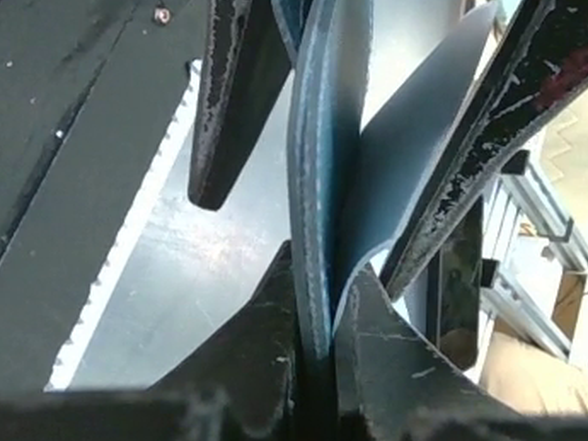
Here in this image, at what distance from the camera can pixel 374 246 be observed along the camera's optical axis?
0.382ft

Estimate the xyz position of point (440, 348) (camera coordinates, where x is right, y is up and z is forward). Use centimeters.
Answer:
(1.8, -1.6, 9.1)

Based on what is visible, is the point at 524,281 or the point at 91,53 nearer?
the point at 91,53

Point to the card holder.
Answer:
[329,135]

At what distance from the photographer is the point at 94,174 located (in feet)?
1.239

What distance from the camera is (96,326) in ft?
1.274

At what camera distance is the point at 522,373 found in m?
0.789

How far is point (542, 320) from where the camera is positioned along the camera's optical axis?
80.8cm

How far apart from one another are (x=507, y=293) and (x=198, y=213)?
40.1 centimetres

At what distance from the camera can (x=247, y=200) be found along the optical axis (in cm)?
46.7

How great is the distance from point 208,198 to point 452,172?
1.99 inches

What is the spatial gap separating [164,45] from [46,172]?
0.098m

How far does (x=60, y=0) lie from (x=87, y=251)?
125 millimetres

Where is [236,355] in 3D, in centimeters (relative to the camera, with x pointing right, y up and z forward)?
(-0.7, -1.6, 8.9)

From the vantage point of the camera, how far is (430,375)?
82mm

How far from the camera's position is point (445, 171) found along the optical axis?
0.118 m

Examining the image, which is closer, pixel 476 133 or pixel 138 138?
pixel 476 133

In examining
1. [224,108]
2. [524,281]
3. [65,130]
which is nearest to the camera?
[224,108]
